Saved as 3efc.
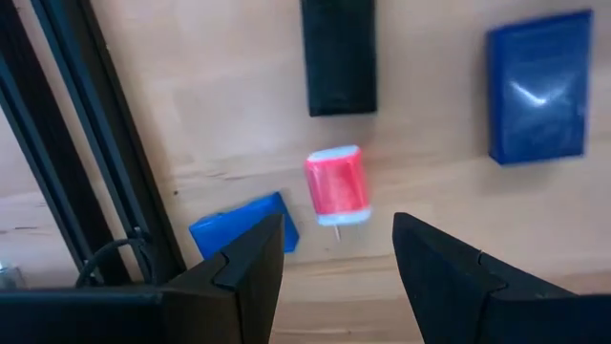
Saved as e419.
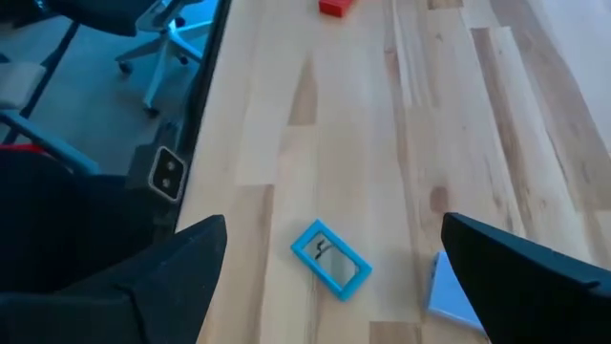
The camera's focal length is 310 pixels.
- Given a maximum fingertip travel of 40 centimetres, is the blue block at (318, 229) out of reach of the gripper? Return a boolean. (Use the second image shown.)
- false
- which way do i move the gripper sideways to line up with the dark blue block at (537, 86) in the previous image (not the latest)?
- right
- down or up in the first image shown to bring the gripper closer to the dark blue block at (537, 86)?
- up
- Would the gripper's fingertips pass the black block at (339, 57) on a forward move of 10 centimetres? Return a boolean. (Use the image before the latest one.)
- true
